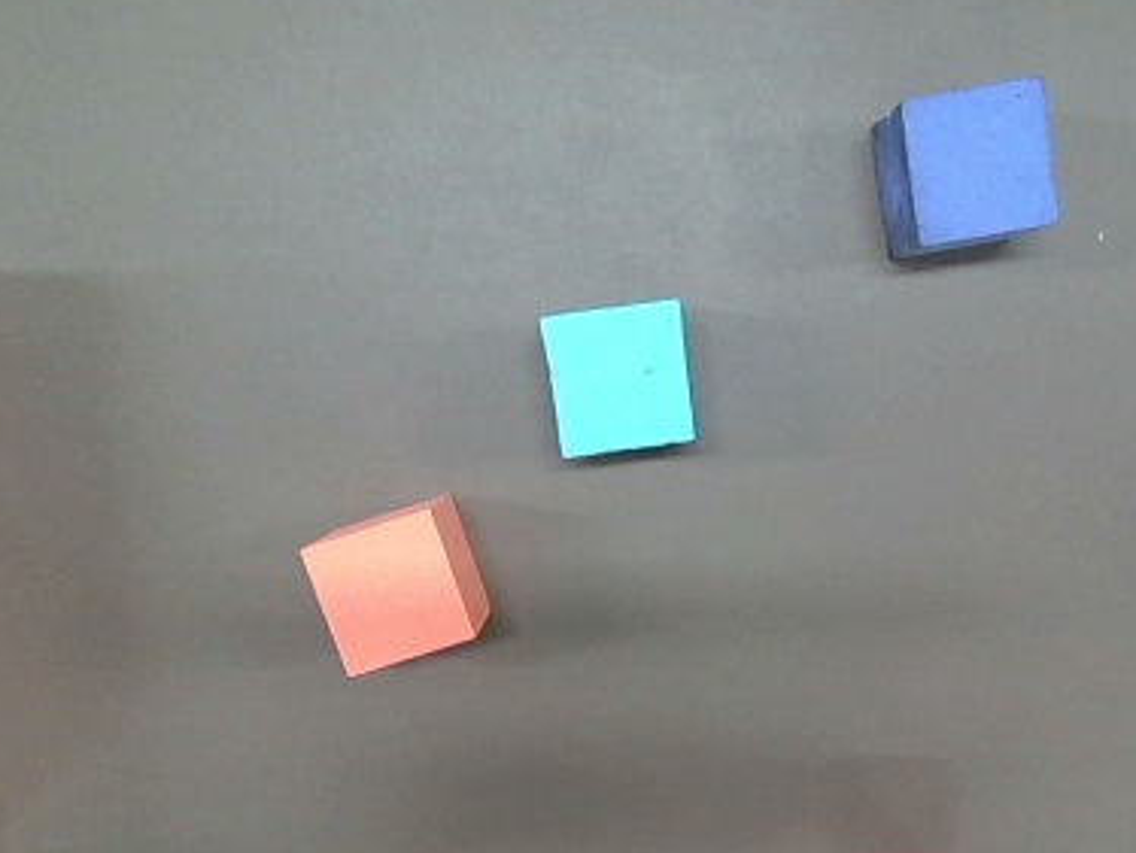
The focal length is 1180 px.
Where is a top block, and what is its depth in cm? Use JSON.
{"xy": [964, 162], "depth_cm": 47.7}
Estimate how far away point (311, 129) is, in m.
0.526
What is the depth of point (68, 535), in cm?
56.2
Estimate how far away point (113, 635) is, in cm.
57.2
